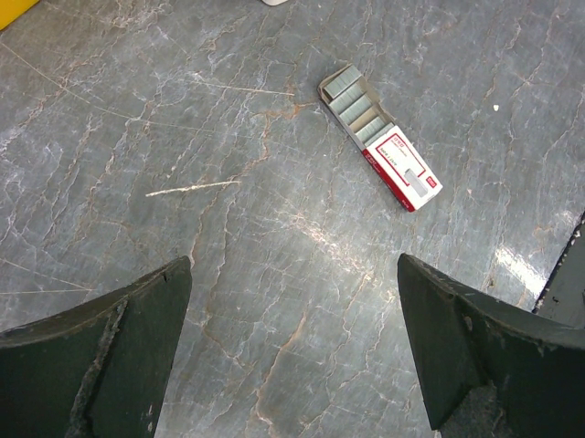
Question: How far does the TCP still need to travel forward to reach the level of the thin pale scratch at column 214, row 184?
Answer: 0.117 m

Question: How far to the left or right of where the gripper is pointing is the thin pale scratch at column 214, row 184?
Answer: 0.061 m to the left

